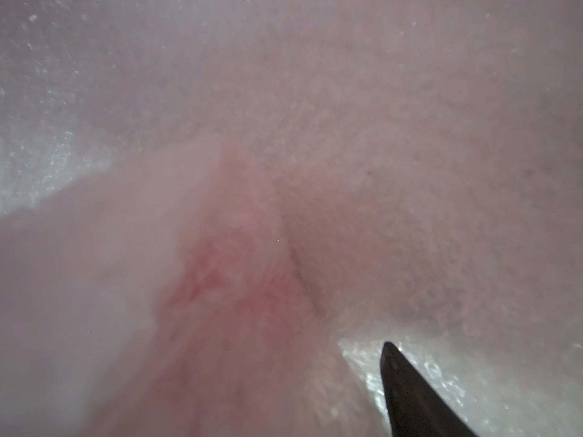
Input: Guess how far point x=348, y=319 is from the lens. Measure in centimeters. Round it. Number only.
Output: 11
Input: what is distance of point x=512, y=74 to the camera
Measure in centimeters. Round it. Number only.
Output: 8
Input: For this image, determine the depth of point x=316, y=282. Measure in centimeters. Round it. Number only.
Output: 12
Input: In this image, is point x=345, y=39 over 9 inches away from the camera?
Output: no
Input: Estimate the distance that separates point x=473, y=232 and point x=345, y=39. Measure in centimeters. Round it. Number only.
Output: 9
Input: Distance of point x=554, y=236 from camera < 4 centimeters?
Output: no
